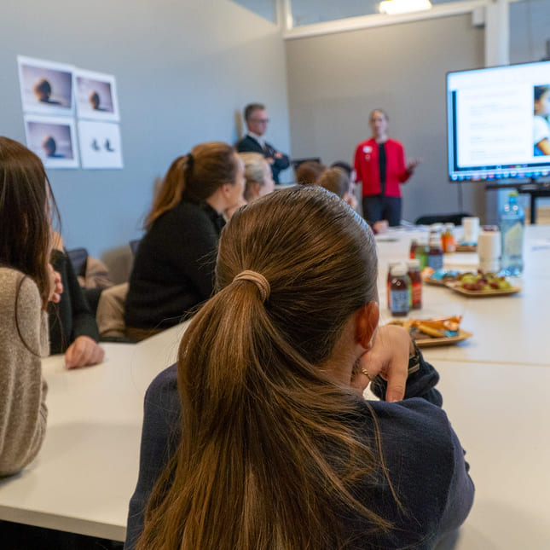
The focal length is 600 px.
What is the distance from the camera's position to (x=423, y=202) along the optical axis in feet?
22.8

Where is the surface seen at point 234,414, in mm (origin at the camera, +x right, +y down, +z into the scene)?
(-43, 145, 627)

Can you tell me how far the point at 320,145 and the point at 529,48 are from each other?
247cm

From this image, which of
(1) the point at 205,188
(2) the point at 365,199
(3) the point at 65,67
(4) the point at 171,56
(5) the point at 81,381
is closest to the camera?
(5) the point at 81,381

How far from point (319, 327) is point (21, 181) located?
57 cm

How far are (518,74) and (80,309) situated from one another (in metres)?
1.96

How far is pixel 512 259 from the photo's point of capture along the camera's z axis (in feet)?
7.52

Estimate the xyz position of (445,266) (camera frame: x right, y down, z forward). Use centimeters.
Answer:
(73, -4, 258)

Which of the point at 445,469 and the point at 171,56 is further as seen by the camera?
the point at 171,56

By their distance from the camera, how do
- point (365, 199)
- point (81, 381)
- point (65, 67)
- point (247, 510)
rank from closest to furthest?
1. point (247, 510)
2. point (81, 381)
3. point (65, 67)
4. point (365, 199)

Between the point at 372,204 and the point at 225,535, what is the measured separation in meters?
5.97

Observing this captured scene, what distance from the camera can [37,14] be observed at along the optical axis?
11.5ft

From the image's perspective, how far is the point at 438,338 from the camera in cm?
148

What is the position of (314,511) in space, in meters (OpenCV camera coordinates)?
(0.04, 0.24, 0.62)

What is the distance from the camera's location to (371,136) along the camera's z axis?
22.8 feet

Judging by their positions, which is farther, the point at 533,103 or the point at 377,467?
the point at 533,103

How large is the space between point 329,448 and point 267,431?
0.07 meters

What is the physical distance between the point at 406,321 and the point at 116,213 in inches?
119

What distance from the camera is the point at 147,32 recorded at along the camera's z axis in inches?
178

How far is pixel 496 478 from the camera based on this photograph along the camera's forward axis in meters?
0.86

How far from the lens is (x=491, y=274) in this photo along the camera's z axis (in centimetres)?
207

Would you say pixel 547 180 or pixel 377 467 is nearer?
pixel 377 467

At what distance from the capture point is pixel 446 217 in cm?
511
